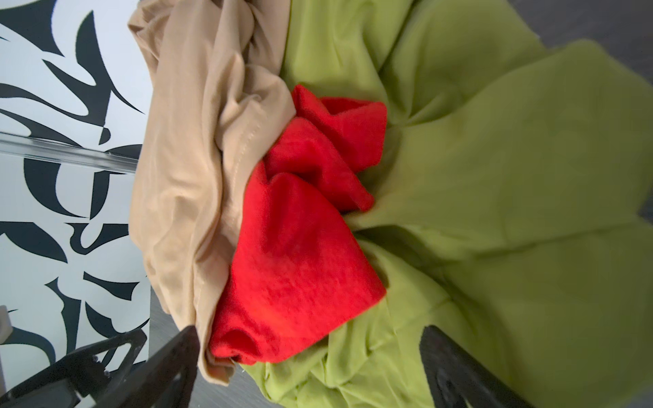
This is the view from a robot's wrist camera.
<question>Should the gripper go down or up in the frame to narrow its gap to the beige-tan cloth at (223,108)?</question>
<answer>up</answer>
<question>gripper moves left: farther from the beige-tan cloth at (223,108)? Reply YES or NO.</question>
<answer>NO.</answer>
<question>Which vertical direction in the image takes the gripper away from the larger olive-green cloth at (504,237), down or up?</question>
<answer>down</answer>
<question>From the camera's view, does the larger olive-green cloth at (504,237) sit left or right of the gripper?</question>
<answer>right</answer>
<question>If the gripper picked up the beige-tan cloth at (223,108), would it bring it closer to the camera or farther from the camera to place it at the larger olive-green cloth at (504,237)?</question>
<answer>closer</answer>
